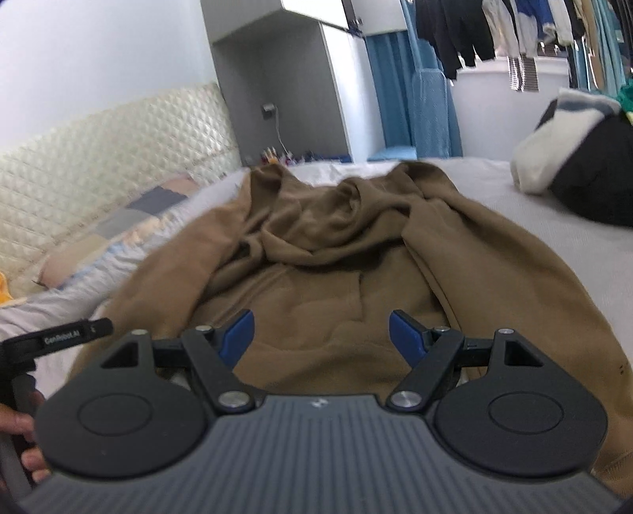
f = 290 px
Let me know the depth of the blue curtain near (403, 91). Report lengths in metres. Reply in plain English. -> In this image, the depth of the blue curtain near (403, 91) is roughly 1.98 meters.
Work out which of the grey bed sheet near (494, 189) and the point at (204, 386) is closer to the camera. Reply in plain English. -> Between the grey bed sheet near (494, 189) and the point at (204, 386), the one more in the foreground is the point at (204, 386).
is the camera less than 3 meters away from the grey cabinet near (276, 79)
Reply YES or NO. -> YES
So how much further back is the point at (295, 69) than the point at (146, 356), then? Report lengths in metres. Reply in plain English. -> From the viewpoint, the point at (295, 69) is farther than the point at (146, 356) by approximately 1.44 meters.
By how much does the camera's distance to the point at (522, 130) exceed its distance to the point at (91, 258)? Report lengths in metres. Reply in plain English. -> The offset in depth of the point at (522, 130) relative to the point at (91, 258) is 1.16 meters.
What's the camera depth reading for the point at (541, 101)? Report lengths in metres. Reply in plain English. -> Relative to the camera, the point at (541, 101) sits at a depth of 1.52 meters.
